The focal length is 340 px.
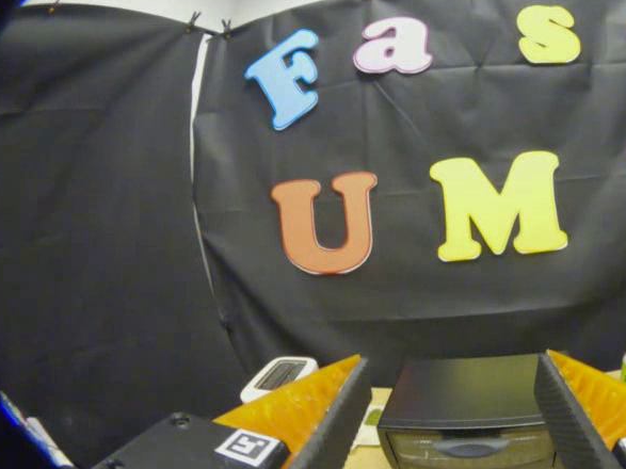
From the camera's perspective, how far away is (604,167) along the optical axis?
0.627m

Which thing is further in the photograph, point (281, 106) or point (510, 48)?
point (281, 106)

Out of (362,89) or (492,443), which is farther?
(362,89)

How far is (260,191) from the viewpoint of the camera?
1043mm

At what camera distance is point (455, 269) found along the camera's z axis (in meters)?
0.811

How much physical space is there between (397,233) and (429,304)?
227 millimetres

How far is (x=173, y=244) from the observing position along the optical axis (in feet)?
3.429

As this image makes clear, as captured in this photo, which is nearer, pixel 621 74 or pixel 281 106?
pixel 621 74

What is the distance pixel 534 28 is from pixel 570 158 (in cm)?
48.2

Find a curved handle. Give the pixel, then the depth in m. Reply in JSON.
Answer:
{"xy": [472, 448], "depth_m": 0.345}

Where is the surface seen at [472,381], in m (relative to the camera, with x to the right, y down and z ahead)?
(0.243, 0.289, 0.481)

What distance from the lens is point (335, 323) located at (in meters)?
0.939

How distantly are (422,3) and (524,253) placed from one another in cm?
93.7

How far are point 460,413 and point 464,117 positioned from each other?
0.795 meters

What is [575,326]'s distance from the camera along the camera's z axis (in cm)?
66.6

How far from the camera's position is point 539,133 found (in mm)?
710

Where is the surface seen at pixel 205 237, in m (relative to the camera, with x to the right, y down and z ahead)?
(-0.368, 0.011, 1.102)

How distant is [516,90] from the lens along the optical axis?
0.723 meters
